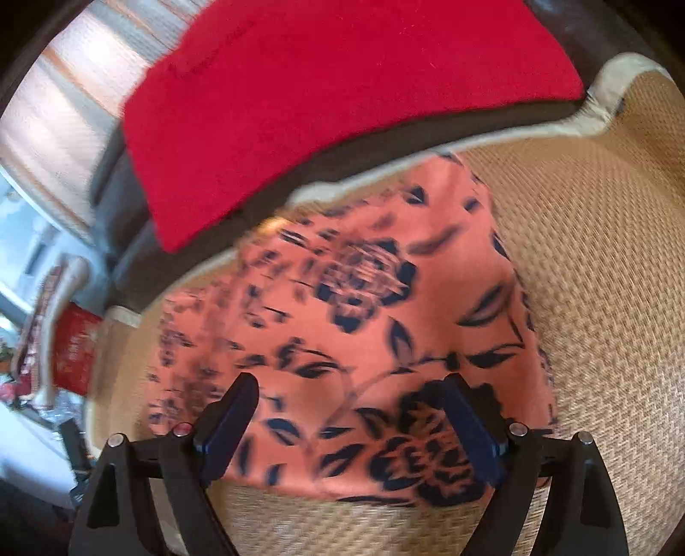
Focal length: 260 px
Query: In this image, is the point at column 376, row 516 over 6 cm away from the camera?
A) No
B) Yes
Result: B
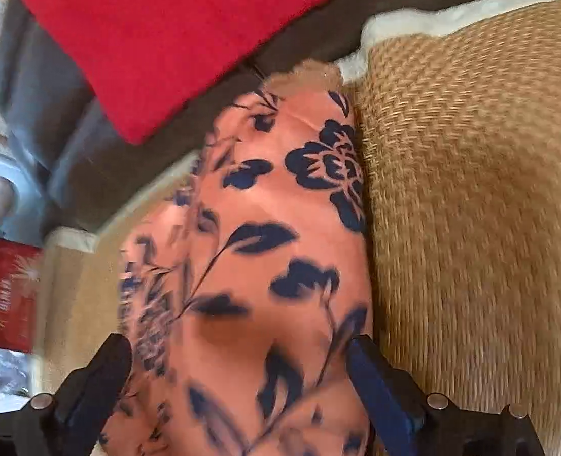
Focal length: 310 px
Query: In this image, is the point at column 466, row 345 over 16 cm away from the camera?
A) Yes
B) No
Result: B
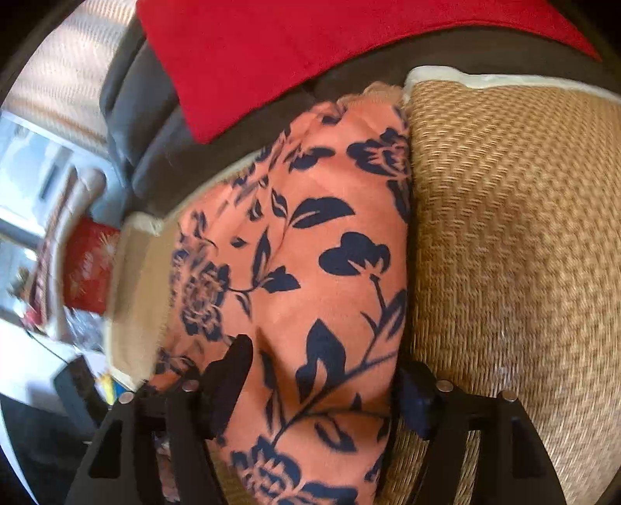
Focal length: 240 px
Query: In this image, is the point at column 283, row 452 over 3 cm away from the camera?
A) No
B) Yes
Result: B
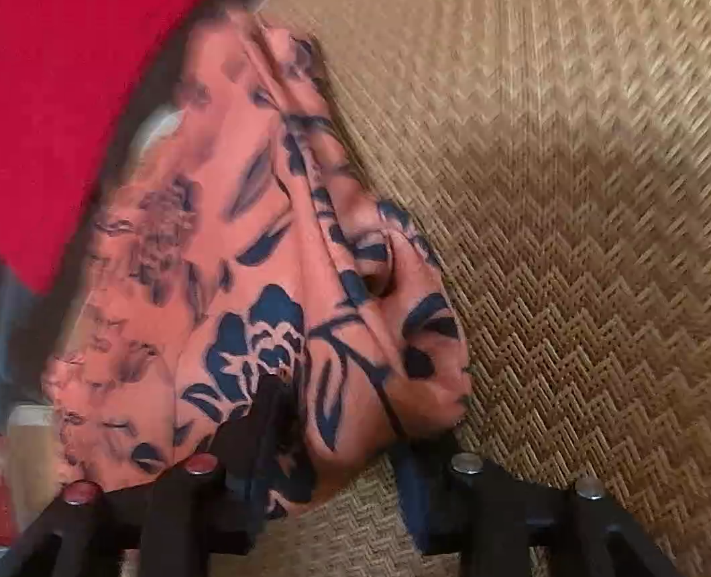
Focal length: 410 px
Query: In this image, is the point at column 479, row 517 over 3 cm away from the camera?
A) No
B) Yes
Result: B
